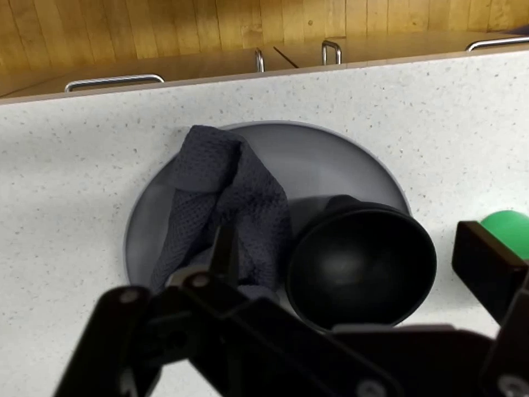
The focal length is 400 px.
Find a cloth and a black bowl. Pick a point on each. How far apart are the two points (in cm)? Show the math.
Cloth: at (229, 191), depth ≈ 31.3 cm
Black bowl: at (361, 268), depth ≈ 36.2 cm
Gap across the image ≈ 13.3 cm
Depth gap = 36.2 − 31.3 = 4.9 cm
Straight-line distance = √(gap across the image² + depth gap²) = √(13.3² + 4.9²) = 14.2 cm
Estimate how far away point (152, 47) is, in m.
1.110
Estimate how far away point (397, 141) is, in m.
0.349
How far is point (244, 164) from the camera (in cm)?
30.3
